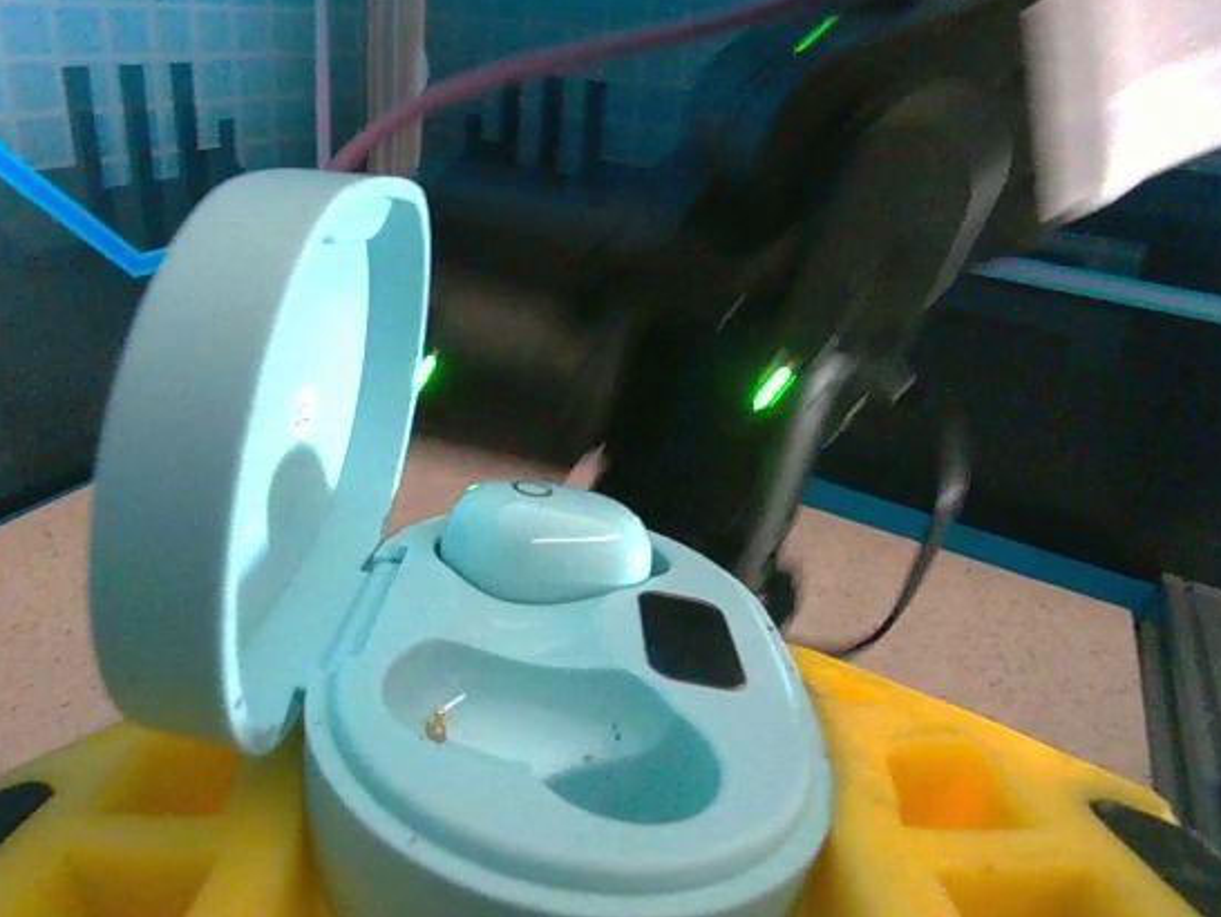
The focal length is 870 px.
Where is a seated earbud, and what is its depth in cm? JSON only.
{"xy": [524, 540], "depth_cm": 8.1}
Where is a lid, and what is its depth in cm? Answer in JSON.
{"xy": [226, 517], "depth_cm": 5.0}
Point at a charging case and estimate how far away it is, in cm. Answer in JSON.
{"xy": [589, 752], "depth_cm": 6.7}
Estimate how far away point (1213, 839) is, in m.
0.438
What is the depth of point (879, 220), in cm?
17.1
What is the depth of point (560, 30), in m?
0.754
